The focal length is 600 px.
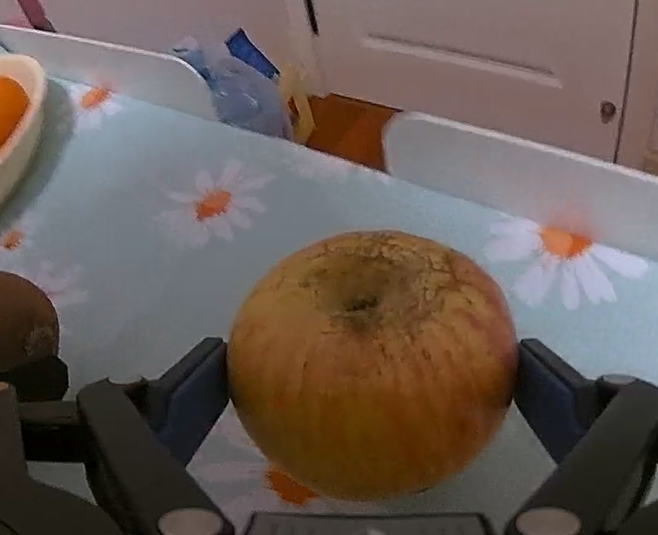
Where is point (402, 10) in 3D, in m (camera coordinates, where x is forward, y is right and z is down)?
(1.214, 0.155, -0.548)

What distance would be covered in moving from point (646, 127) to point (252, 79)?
77.4 cm

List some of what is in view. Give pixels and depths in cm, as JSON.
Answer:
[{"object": "large yellow-red apple", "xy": [371, 363], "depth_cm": 11.1}]

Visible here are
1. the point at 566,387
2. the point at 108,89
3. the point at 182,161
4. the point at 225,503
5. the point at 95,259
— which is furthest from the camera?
the point at 108,89

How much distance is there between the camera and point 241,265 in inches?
9.54

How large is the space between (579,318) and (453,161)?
3.05 inches

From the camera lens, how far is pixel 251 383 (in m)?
0.12

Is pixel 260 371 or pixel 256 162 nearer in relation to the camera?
pixel 260 371

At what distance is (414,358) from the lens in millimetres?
111

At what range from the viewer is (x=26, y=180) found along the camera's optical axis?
31.2cm

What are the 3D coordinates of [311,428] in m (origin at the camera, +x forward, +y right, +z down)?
(0.114, -0.004, 0.031)

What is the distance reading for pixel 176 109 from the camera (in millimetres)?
316

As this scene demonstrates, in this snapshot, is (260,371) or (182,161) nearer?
(260,371)

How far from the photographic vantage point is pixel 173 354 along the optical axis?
222mm

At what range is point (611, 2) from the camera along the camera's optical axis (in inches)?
36.47

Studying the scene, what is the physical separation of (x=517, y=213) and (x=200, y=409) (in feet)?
0.51

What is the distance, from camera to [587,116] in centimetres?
115.3

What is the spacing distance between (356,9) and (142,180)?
1.14m
